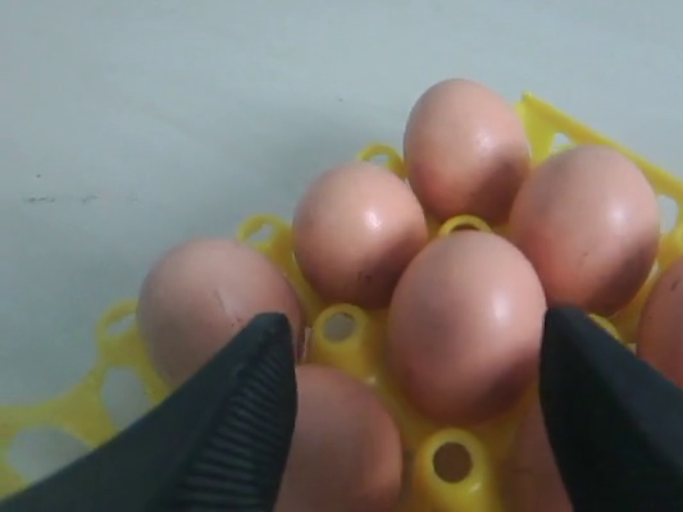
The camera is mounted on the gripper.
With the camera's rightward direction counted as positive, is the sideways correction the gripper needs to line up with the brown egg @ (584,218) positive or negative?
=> Positive
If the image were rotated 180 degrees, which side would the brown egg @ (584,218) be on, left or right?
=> Left
